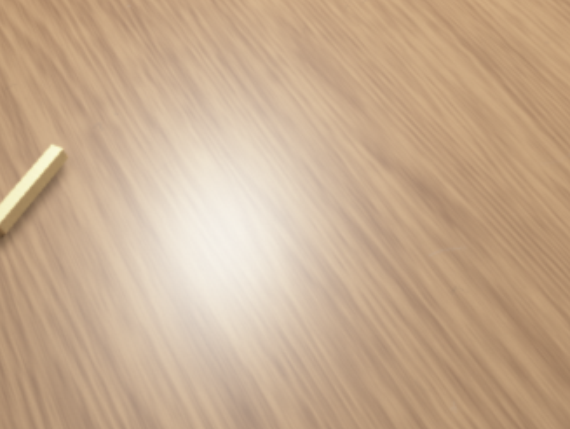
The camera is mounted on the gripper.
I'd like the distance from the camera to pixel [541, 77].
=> Looks like 29.0 centimetres.
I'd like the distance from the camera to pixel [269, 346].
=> Looks like 18.7 centimetres.
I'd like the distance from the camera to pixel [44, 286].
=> Looks like 19.0 centimetres.
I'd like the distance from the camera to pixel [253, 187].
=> Looks like 22.5 centimetres.
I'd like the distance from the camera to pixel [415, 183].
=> Looks like 23.7 centimetres.
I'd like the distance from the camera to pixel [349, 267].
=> Looks like 20.9 centimetres.
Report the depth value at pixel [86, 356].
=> Around 17.8 centimetres.
